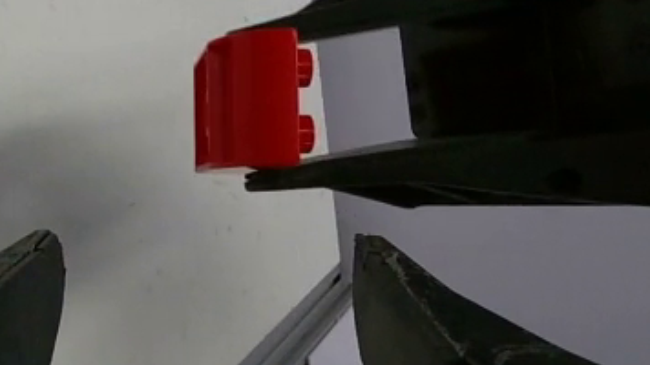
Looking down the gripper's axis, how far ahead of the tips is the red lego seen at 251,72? 43 millimetres ahead.
